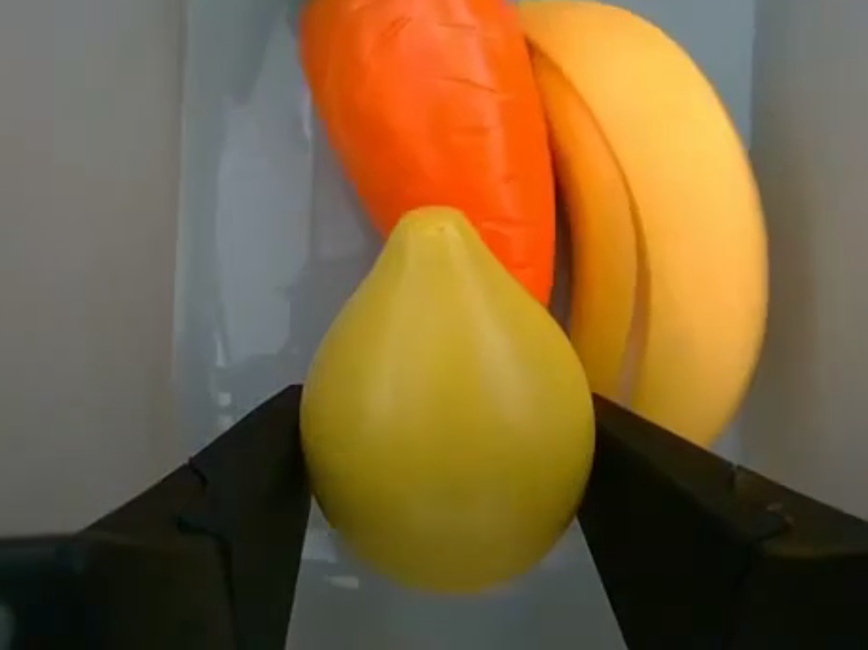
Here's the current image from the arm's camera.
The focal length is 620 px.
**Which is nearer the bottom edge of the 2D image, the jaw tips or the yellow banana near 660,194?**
The jaw tips.

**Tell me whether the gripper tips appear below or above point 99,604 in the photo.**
Above.

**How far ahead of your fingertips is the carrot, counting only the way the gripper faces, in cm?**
About 0.7 cm.

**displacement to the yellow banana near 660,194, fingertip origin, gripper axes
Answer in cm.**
Right 3.2 cm, up 4.0 cm, forward 0.1 cm.

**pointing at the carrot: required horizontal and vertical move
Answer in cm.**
Left 0.7 cm, up 6.4 cm.

